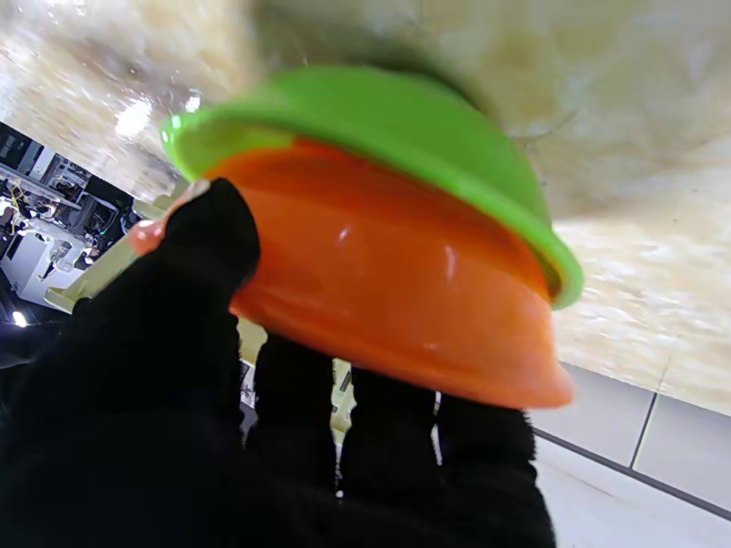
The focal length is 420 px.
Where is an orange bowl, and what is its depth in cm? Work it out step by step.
Location: (397, 282)
Endpoints: (357, 364), (428, 186)
Apparent size = sqrt((428 - 357)**2 + (364 - 186)**2) = 192 px
Physical size ~ 5.1 cm
Depth = focal length * physical size / apparent size = 420 * 5.1 / 192 = 11.2 cm
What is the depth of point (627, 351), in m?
0.370
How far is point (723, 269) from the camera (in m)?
0.188
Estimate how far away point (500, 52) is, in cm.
13.2
